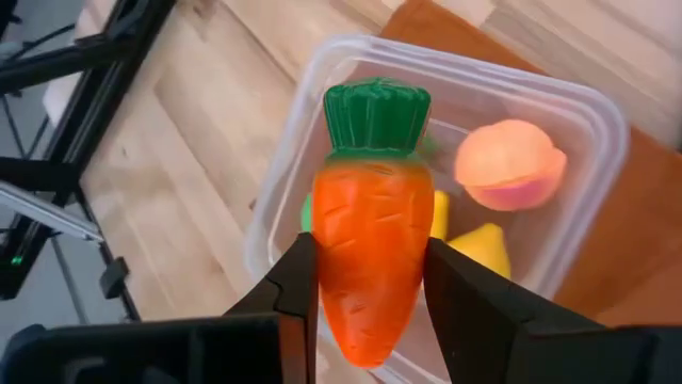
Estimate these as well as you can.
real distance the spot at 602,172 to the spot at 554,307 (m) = 0.106
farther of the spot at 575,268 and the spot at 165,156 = spot at 165,156
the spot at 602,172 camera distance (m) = 0.140
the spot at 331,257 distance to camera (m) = 0.096
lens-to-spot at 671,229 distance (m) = 0.176
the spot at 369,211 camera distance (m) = 0.094
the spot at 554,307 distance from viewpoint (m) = 0.064
